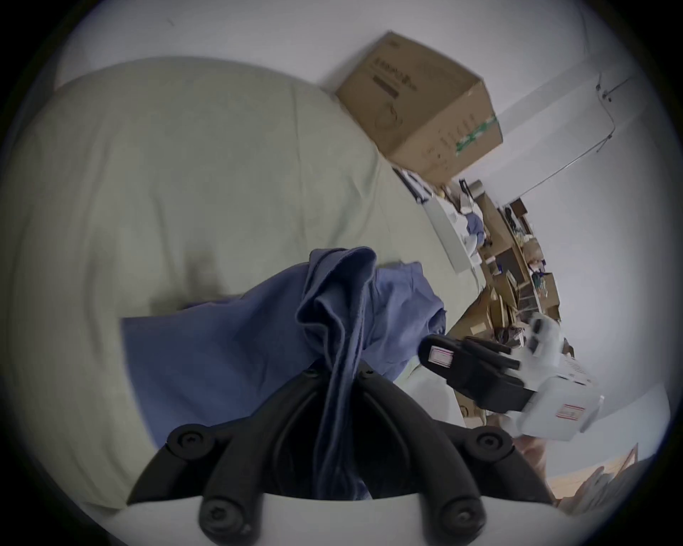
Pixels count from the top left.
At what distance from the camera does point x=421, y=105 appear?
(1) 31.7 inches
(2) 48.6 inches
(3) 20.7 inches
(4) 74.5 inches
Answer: 3
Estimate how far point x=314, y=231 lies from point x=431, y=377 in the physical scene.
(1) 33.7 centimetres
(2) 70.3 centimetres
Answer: 1
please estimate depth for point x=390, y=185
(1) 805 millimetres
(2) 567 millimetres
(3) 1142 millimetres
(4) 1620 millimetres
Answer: 2
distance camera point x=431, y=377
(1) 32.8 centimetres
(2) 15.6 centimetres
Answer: 1
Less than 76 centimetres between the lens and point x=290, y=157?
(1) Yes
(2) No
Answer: 1
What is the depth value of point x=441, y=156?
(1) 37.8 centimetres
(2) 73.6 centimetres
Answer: 2
